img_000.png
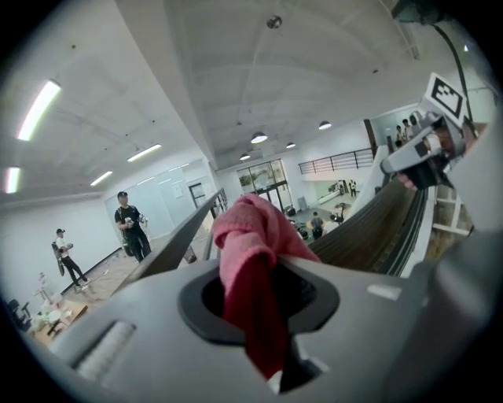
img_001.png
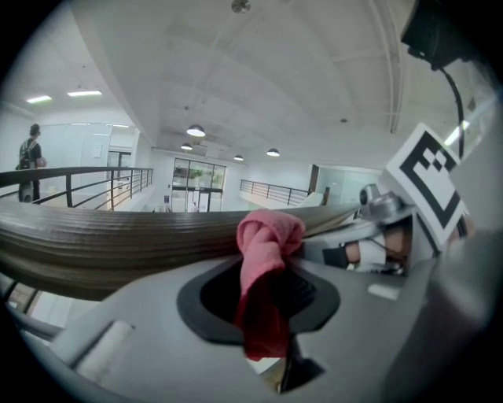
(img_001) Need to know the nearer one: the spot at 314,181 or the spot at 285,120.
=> The spot at 285,120
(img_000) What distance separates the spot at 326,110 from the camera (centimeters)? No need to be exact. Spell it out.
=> Four hundred thirty-three centimetres
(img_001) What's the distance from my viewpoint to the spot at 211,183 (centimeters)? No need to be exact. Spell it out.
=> Seven hundred ninety-eight centimetres
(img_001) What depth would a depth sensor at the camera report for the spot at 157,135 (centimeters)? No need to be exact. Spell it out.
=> Four hundred thirty-five centimetres
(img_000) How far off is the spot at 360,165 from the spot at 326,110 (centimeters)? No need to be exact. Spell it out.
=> Two hundred ninety-six centimetres
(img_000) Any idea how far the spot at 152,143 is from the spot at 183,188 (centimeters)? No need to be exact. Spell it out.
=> Two hundred six centimetres
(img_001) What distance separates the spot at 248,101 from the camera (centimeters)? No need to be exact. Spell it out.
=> Three hundred twenty-seven centimetres
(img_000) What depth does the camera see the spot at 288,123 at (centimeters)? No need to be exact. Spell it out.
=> Five hundred fifty-six centimetres
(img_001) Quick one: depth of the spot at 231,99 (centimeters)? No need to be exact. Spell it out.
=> Three hundred fifteen centimetres
